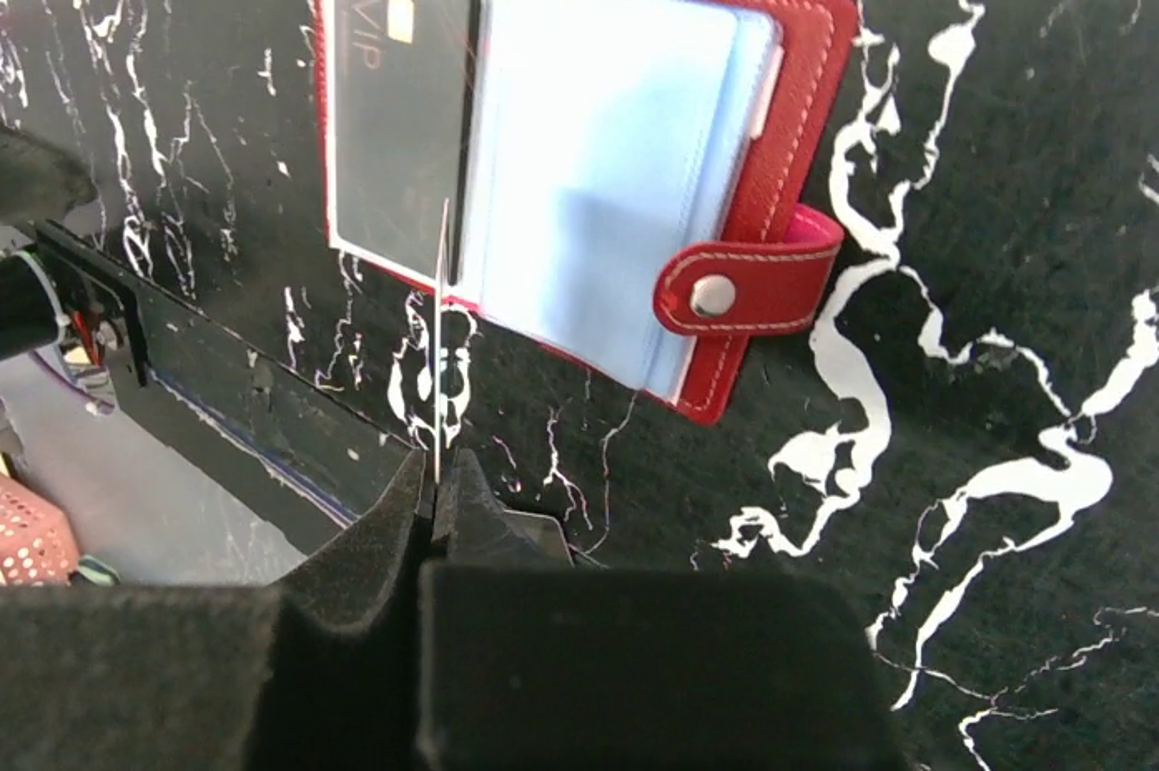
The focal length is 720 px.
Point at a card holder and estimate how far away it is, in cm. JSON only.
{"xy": [641, 260], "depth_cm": 18.1}
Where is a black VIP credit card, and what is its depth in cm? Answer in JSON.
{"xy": [406, 19], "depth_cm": 19.9}
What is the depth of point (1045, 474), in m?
0.152
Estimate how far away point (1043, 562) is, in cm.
15.9
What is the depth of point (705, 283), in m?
0.145
